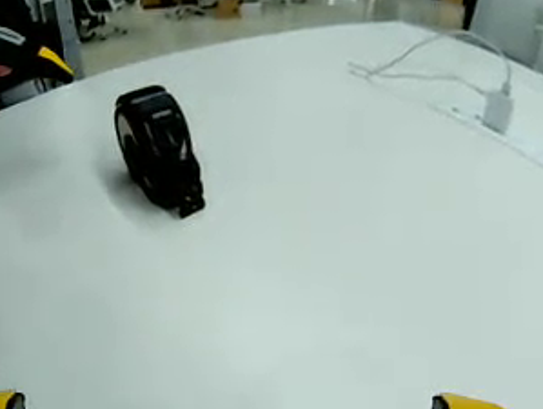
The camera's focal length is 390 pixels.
From where the picture was taken, pixel (x=246, y=348) is about 20.6 cm away.
Relative to the camera, pixel (x=37, y=109) sits at a depth of 47.8 cm.
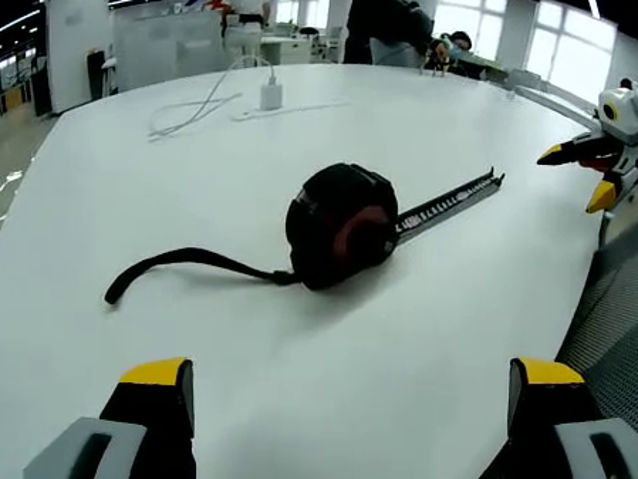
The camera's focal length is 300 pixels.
From where the picture was taken, pixel (x=252, y=373) is about 17.8 cm away.
Relative to the camera, pixel (x=243, y=223) sits at a depth of 29.4 cm.
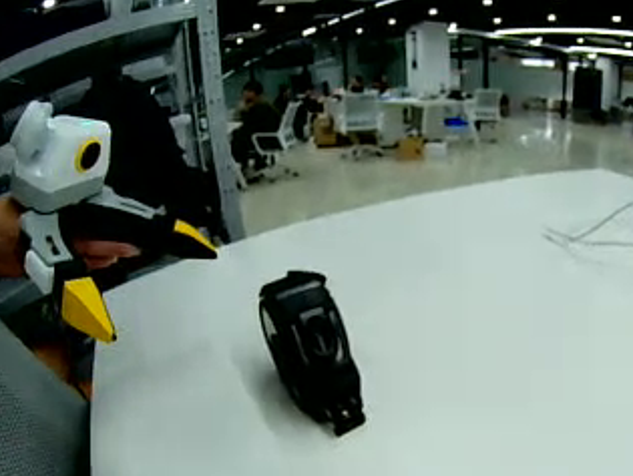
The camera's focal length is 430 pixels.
From where the picture was taken, pixel (x=509, y=39) is about 478.3 cm away.
Relative to the camera, pixel (x=109, y=464) sits at a depth of 25.9 cm.
